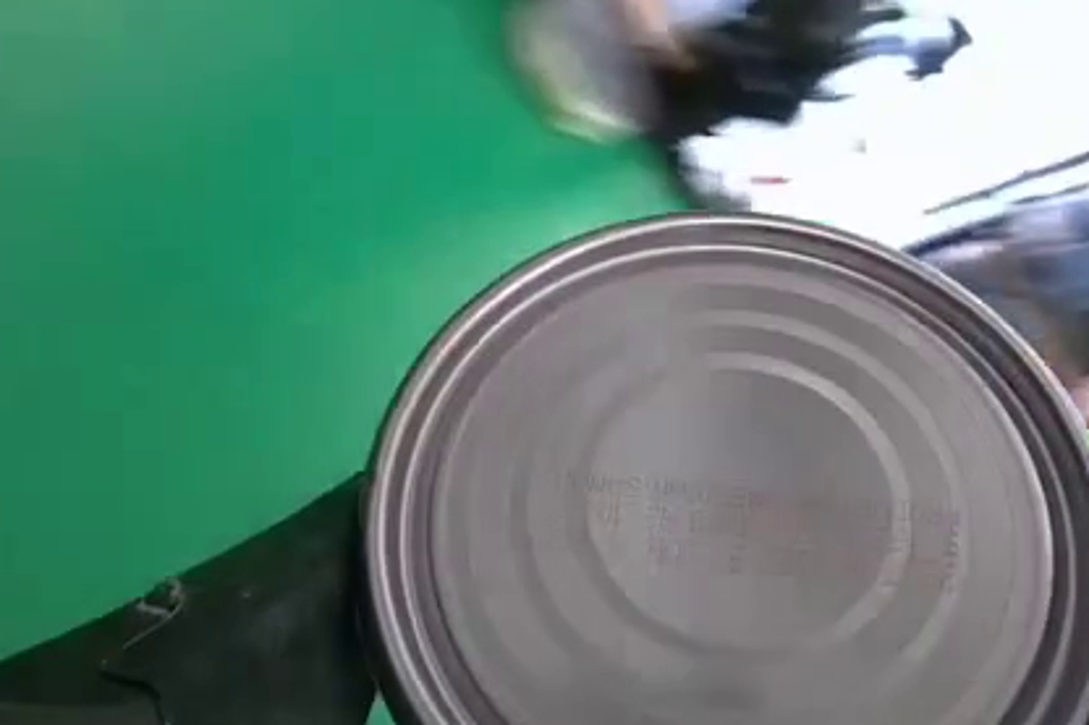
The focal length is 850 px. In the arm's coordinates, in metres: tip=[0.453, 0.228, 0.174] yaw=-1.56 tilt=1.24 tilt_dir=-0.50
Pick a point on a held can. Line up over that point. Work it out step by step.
Held can: pixel (742, 530)
Going straight down, the gripper lands at: (750, 524)
Error right in the image ≈ -0.012 m
Error up in the image ≈ -0.008 m
Image right, in the arm's axes = (cos(yaw), sin(yaw)) = (cos(-1.56), sin(-1.56)) = (0.011, -1.000)
Image up, in the arm's axes = (-sin(yaw), cos(yaw)) = (1.000, 0.011)
Move = error right × image right + error up × image up = -0.012 × (0.011, -1.000) + (-0.008) × (1.000, 0.011) = (-0.008, 0.012) m
Target = tip + move = (0.453, 0.228) + (-0.008, 0.012) = (0.445, 0.240) m
Length of the move = √((-0.008)² + 0.012²) = 0.014 m
Already lined up (within 0.02 m)? 0.014 < 0.02, so yes
